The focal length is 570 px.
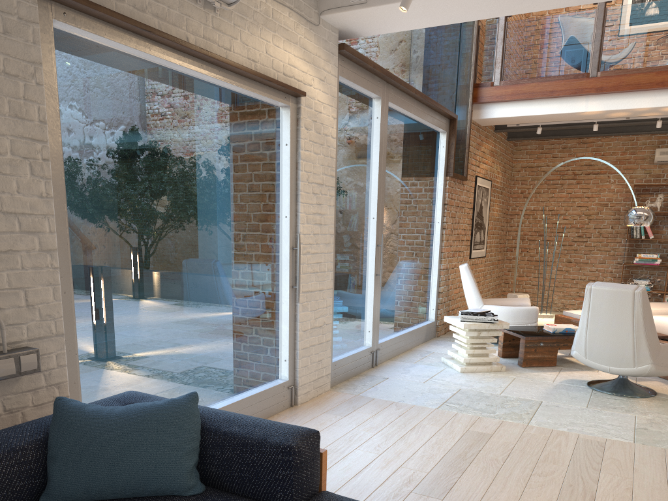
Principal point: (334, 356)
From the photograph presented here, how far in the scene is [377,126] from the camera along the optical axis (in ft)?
17.3

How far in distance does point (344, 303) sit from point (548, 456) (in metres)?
2.33

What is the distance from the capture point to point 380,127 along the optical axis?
17.3ft

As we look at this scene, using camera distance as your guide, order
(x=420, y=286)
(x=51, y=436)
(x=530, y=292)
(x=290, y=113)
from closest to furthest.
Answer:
(x=51, y=436) < (x=290, y=113) < (x=420, y=286) < (x=530, y=292)

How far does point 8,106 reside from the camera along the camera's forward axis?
7.29ft

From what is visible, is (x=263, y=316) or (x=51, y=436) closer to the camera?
(x=51, y=436)

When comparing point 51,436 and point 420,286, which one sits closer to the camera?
point 51,436

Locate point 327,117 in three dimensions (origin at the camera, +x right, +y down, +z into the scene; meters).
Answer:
(-0.05, -1.83, 4.36)

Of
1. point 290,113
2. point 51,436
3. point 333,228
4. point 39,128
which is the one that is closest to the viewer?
point 51,436

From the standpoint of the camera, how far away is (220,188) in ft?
11.6

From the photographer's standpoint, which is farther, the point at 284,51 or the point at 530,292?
the point at 530,292

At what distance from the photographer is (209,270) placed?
11.6 feet

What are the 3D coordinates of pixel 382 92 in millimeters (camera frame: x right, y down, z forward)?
(447, -2423, 5229)

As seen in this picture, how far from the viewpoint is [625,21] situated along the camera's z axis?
21.8ft

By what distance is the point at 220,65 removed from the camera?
10.7ft

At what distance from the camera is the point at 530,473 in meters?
3.35

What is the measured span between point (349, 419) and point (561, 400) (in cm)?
191

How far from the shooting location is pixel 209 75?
323cm

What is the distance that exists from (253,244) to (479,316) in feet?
8.79

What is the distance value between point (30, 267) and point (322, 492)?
1.53 m

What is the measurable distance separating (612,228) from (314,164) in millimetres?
7311

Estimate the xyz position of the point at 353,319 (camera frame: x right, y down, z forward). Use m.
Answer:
(0.18, -0.35, 5.42)

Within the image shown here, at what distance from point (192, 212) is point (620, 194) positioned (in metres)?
8.58
